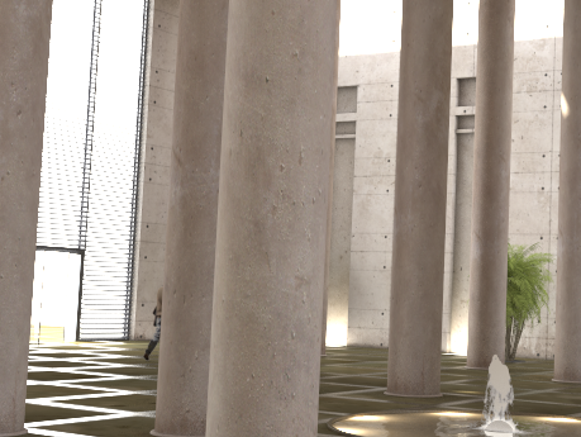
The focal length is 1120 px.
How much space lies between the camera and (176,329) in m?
11.4

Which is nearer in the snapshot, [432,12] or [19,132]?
[19,132]

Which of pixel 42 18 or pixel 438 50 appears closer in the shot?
pixel 42 18

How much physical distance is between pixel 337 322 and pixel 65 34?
10.7 metres

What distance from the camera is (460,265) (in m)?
29.7

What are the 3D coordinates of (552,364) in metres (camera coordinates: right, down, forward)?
(6.12, 3.42, 25.88)

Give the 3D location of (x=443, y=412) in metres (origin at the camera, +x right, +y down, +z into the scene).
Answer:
(1.98, 2.51, 14.46)

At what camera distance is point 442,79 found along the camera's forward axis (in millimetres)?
16869

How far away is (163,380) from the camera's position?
11.5 meters

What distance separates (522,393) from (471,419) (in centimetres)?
427

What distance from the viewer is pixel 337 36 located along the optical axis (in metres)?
26.7

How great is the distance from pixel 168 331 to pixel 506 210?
13450 mm

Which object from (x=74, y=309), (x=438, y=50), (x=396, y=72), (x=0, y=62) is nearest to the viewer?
(x=0, y=62)

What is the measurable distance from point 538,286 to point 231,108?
69.5 feet

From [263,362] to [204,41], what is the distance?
15.4 ft

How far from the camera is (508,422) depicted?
12564 millimetres

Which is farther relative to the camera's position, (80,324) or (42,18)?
(80,324)

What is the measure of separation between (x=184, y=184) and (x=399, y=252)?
5970mm

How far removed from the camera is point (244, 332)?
7911mm

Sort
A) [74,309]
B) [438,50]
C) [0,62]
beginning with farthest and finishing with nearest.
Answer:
[74,309] > [438,50] > [0,62]

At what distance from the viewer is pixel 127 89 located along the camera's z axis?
30673mm

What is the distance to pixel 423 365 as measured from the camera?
651 inches

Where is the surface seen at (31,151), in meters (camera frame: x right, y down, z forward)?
(-2.54, -0.67, 11.41)
